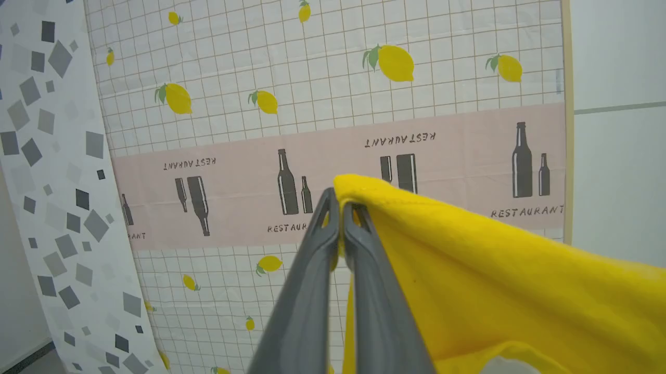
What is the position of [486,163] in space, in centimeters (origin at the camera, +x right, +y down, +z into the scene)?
(38.5, -3.6, 63.1)

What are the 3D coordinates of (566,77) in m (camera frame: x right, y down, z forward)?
(0.553, -0.238, 0.576)

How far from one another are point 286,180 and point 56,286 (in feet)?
3.393

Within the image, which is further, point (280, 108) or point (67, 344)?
point (67, 344)

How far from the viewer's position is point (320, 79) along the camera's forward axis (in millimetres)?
648

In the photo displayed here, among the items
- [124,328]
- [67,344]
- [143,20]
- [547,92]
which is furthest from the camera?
[67,344]

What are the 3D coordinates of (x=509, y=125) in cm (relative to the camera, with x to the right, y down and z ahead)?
(43.1, -12.9, 61.1)

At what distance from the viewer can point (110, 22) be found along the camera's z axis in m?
0.699

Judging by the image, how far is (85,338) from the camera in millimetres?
932

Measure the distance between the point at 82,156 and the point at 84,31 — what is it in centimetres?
37.9

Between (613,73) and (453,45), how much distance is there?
0.418 m

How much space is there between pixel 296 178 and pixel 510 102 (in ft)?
1.861

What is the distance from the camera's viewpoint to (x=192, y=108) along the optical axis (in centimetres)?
70.5

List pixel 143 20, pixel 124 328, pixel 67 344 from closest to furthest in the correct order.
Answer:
pixel 143 20 < pixel 124 328 < pixel 67 344

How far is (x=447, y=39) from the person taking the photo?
1.958 ft

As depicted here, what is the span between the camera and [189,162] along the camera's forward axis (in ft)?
2.402

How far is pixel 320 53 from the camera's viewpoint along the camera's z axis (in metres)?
0.639

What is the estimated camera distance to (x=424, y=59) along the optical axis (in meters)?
0.610

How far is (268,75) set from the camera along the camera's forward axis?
0.663 meters

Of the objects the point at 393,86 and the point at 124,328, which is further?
the point at 124,328

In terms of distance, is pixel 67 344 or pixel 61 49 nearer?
pixel 61 49

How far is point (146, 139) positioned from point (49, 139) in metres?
0.388

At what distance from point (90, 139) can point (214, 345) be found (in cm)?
77.2
